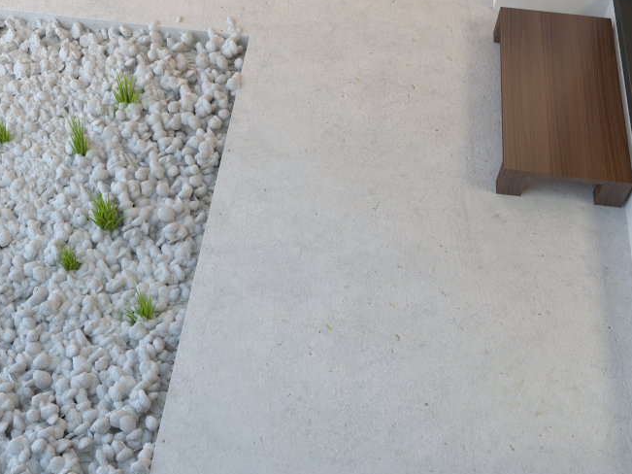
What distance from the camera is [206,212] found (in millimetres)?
2404

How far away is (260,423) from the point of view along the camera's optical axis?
6.39 ft

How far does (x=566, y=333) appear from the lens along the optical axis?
84.6 inches

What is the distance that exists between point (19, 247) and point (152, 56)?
0.79m

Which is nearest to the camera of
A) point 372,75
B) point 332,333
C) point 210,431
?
point 210,431

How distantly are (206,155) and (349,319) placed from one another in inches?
26.2

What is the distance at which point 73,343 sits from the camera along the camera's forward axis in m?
2.06

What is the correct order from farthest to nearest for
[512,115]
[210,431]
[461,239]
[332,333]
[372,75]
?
[372,75] > [512,115] > [461,239] > [332,333] > [210,431]

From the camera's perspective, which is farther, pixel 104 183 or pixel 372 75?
pixel 372 75

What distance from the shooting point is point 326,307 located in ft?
7.09

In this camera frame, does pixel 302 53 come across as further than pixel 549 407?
Yes

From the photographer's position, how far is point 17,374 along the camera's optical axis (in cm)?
202

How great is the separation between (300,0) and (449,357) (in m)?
1.41

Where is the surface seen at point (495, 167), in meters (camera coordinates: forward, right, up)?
(2.49, 0.52, 0.20)

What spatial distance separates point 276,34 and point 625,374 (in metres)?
1.51

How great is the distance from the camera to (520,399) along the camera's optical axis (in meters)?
2.02

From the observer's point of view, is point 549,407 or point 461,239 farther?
point 461,239

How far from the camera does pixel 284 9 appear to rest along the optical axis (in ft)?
9.47

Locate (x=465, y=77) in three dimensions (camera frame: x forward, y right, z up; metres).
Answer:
(2.73, 0.47, 0.49)

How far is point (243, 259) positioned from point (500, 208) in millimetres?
732

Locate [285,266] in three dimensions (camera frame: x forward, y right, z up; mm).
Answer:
(2233, -78, -78)

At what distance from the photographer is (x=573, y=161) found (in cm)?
238

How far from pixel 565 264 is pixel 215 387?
38.8 inches
